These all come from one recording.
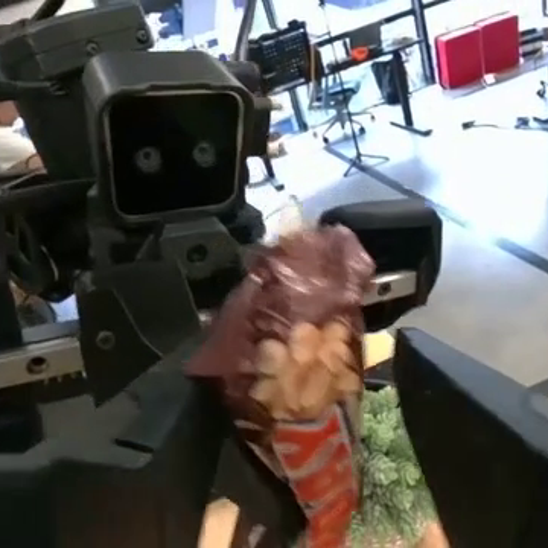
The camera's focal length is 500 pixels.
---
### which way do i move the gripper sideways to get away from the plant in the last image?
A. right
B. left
B

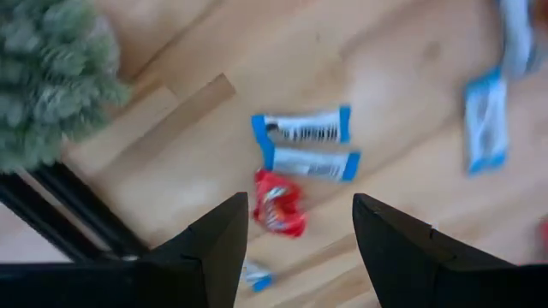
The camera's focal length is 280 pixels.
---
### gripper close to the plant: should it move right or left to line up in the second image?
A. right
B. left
B

